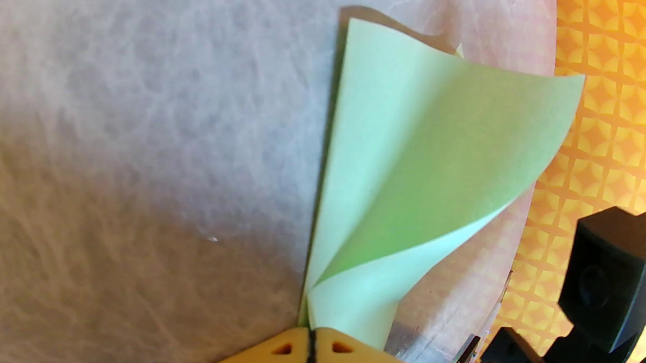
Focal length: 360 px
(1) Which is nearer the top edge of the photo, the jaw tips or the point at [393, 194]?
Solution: the point at [393, 194]
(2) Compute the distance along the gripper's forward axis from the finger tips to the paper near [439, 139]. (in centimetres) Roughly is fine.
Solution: roughly 3 cm
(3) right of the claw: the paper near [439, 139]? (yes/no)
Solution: yes
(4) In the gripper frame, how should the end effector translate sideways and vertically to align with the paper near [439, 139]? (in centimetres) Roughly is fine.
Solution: right: 5 cm and up: 4 cm
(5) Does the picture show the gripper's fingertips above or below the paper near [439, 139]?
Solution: below
